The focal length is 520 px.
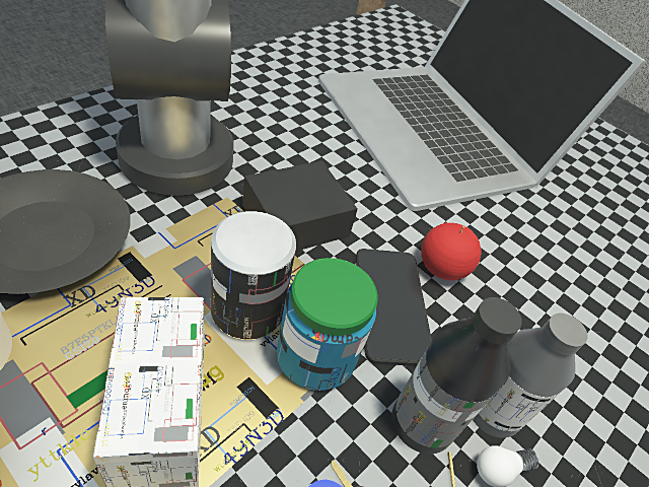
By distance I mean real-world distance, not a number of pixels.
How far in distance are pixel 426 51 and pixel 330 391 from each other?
0.747m

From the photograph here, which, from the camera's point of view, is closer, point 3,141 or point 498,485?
point 498,485

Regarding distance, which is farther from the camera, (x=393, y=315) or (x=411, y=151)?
(x=411, y=151)

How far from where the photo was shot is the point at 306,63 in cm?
88.8

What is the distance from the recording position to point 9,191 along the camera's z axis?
56.8 cm

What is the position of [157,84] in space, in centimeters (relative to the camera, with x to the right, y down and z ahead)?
(-17.1, -16.2, 52.8)

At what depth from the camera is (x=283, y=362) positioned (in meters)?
0.474

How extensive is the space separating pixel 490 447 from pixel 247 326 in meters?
0.240

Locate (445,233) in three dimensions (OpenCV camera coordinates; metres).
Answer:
(0.134, -0.011, 0.569)

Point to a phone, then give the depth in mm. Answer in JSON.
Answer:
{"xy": [395, 308], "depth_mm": 552}

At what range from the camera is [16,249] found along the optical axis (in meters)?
0.528

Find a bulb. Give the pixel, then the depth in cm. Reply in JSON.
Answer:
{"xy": [504, 465], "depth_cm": 43.0}

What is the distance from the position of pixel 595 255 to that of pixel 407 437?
39.2cm

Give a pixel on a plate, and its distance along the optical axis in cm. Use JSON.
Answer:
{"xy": [57, 228], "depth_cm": 55.4}

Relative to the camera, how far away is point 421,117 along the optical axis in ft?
2.653

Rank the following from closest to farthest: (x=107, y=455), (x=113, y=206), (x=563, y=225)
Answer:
(x=107, y=455), (x=113, y=206), (x=563, y=225)

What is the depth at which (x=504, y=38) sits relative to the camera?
79.2 cm

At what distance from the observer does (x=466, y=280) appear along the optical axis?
60.8 cm

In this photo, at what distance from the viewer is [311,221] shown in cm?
56.6

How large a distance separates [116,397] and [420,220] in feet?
1.400

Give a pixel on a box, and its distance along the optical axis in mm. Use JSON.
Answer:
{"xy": [153, 395], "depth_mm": 372}
